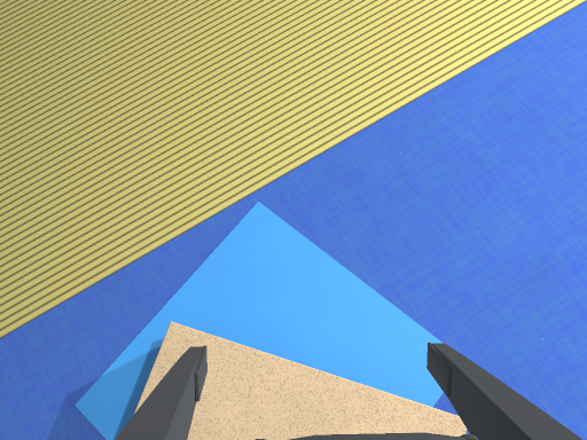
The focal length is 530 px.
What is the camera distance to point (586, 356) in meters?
0.463

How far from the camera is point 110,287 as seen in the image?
539 mm

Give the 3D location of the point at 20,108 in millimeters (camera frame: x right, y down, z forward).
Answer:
(-786, -321, 1533)

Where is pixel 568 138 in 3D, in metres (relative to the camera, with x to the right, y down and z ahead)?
(0.277, -0.083, 0.537)

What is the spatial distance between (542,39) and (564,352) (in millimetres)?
335

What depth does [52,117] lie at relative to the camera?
1.508 metres

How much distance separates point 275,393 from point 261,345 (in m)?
0.074

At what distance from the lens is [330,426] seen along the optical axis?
0.417 meters

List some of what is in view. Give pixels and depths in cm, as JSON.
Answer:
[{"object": "box", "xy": [286, 397], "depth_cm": 42.9}]

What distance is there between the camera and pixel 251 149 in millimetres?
1394

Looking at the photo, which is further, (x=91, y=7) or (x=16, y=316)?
(x=91, y=7)

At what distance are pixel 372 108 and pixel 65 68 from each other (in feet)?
2.963

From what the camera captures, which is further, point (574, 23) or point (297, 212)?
point (574, 23)

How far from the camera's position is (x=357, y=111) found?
54.97 inches

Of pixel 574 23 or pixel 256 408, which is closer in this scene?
pixel 256 408

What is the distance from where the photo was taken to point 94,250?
4.415ft

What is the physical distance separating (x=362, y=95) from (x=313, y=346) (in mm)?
1034

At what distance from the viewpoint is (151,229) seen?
134.7 cm
